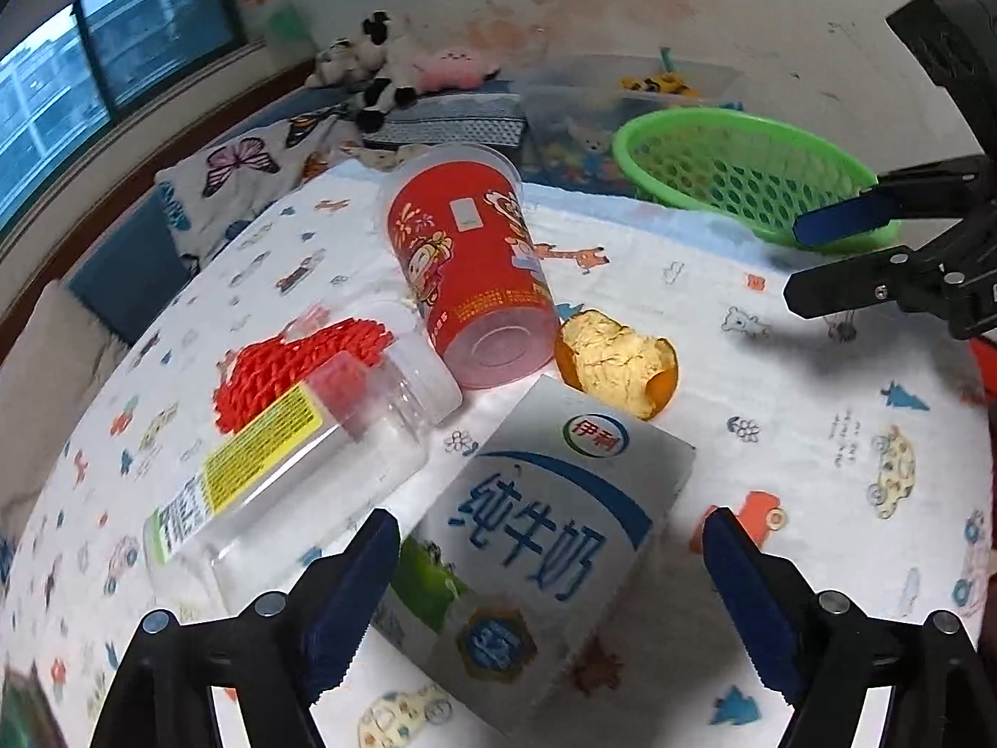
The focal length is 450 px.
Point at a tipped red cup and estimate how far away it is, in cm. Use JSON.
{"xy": [470, 273], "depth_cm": 17.8}
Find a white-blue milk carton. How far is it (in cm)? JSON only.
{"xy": [542, 548], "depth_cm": 12.6}
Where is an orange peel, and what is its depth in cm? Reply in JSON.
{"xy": [615, 363], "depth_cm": 18.6}
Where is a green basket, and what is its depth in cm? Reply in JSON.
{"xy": [737, 172], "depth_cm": 44.0}
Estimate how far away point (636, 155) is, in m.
0.370
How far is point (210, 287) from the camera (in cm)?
34.7
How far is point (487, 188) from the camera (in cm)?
20.5
